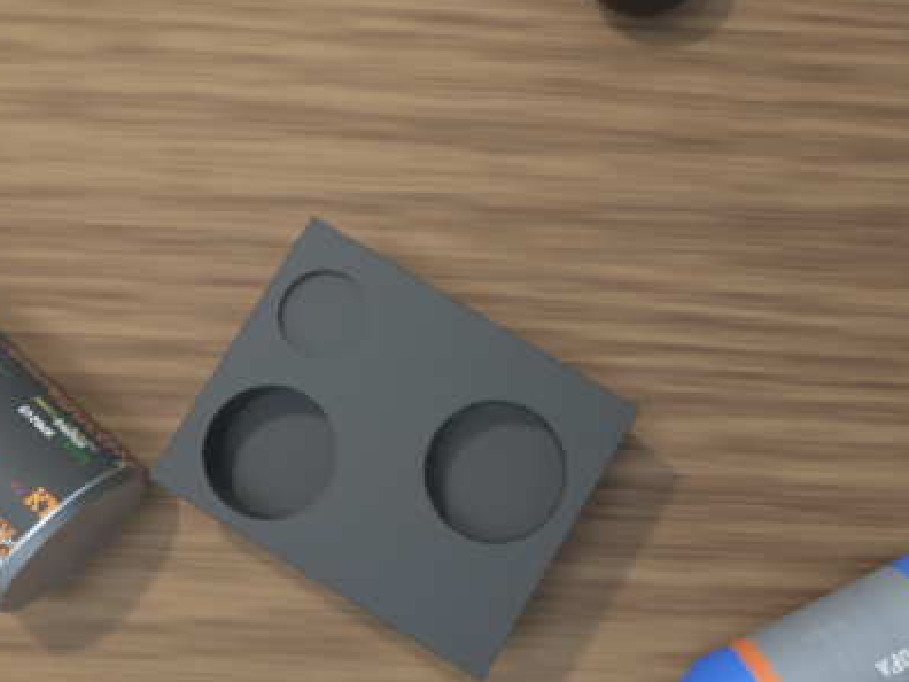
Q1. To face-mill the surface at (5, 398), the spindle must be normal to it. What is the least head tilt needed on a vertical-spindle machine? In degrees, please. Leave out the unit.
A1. 51

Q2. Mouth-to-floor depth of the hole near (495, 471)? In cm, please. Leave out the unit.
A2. 2

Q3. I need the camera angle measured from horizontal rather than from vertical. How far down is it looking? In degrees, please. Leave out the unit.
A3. 82

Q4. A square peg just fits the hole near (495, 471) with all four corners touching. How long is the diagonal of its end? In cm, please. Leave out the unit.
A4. 5

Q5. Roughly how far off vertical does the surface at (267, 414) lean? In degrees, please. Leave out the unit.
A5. 90

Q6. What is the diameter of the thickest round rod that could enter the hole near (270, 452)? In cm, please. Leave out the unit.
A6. 5

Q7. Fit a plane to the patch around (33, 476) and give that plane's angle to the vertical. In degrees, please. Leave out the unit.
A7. 61

